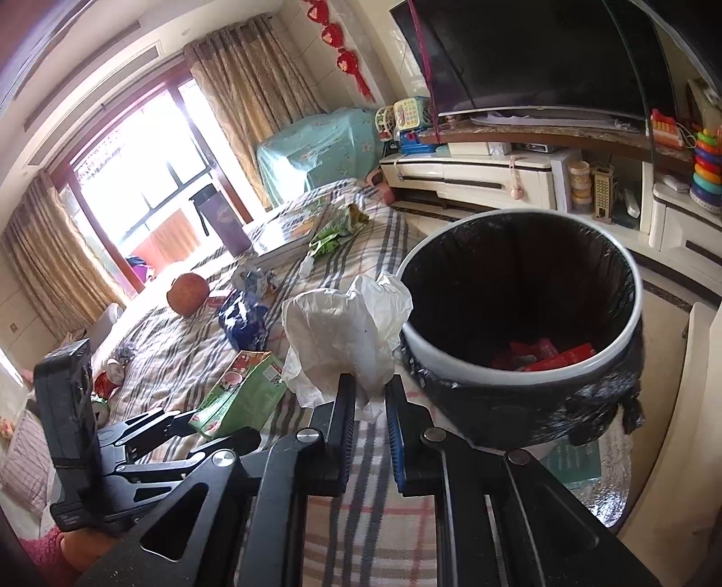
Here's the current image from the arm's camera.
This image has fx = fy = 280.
Q1. Figure out whether point (291, 160) or point (208, 323) is nearer the camera.
A1. point (208, 323)

Q2. Between point (507, 359) and point (183, 339), how much farther out is the latter in mm?
A2. 141

Q3. Can you tell how far point (159, 451) is from the camera in mm?
A3. 231

Q4. From where the camera stands, is point (186, 244) or point (454, 423) closer?
A4. point (454, 423)

